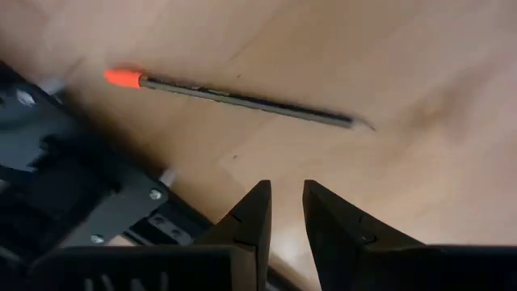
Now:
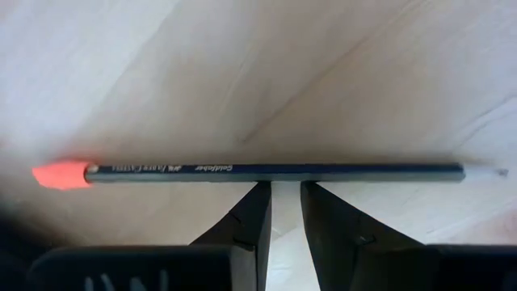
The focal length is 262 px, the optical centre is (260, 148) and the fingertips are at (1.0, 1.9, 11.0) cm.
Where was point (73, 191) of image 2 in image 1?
[127, 89]
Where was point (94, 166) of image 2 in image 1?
[145, 76]
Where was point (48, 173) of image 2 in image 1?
[115, 77]
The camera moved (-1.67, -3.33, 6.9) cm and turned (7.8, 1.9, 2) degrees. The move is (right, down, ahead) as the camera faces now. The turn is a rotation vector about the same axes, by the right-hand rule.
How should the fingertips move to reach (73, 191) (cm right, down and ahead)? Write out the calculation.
Match in image 1: (127, 89)
Lens distortion: small
Without the rotation = (127, 89) rotated by (-7.8, -1.9, -2) degrees = (117, 130)
Disparity in y = 130 - 191 = -61 px
Pixels from centre = 130 - 148 = -18 px
Depth = (focal length * move down - pixels from centre * move ahead) / disparity = (262 * (-3.33) - (-18) * 6.9) / (-61) = (-872.46 - (-124.2)) / (-61) = -748.26 / (-61) = 12.3 cm
Right of the camera = (x - centre x) * depth / focal length = (73 - 260) * 12.3 / 262 = -8.8 cm
Down from the camera = (y - centre y) * depth / focal length = (191 - 148) * 12.3 / 262 = 2.0 cm
From the fingertips = (right, down, depth) - fingertips = (-8.8, 2.0, 12.3) - (1.0, 1.9, 11.0) = (-9.8, 0.1, 1.3) cm
Between the fingers? no
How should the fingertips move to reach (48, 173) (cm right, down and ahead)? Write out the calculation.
Match in image 1: (115, 77)
Lens distortion: small
Without the rotation = (115, 77) rotated by (-7.8, -1.9, -2) degrees = (106, 118)
Disparity in x = 106 - 48 = 58 px
Pixels from centre = 106 - 260 = -154 px
Depth = (focal length * move right - pixels from centre * move ahead) / disparity = (262 * (-1.67) - (-154) * 6.9) / 58 = (-437.54 - (-1062.6)) / 58 = 625.06 / 58 = 10.8 cm
Right of the camera = (x - centre x) * depth / focal length = (48 - 260) * 10.8 / 262 = -8.7 cm
Down from the camera = (y - centre y) * depth / focal length = (173 - 148) * 10.8 / 262 = 1.0 cm
From the fingertips = (right, down, depth) - fingertips = (-8.7, 1.0, 10.8) - (1.0, 1.9, 11.0) = (-9.7, -0.9, -0.2) cm
Between the fingers? no
